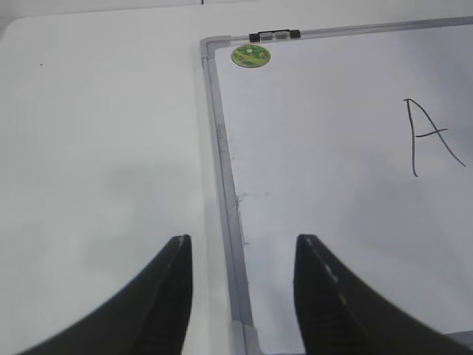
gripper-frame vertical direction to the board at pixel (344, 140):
down
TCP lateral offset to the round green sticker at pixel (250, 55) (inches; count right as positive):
0.5
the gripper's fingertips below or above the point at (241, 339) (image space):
above
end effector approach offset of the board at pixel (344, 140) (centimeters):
29.2
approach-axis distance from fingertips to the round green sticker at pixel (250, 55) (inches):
16.9
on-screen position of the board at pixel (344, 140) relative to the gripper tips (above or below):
above
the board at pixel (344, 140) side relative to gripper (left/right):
right
